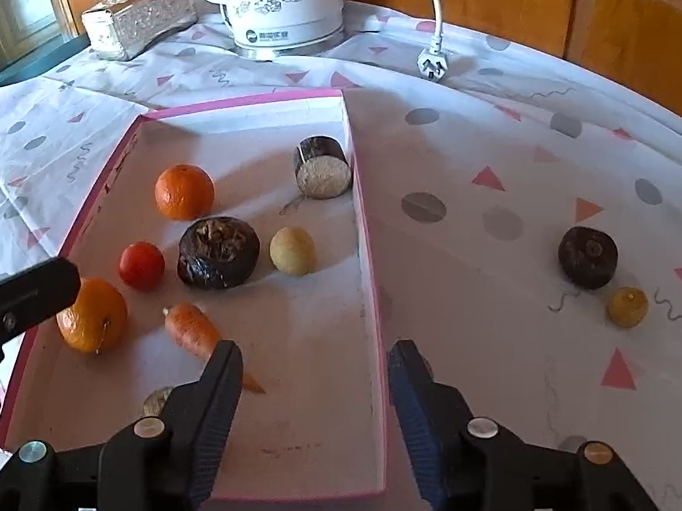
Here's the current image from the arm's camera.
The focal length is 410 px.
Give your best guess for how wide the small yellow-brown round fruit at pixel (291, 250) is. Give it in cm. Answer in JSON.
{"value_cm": 2.5}

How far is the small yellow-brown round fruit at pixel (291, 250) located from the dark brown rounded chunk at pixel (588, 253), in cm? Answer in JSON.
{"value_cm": 17.7}

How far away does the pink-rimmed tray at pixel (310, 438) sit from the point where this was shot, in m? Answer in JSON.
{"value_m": 0.164}

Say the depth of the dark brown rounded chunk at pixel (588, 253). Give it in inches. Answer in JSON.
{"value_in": 8.0}

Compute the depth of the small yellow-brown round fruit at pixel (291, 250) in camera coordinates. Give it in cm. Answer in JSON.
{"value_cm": 21.3}

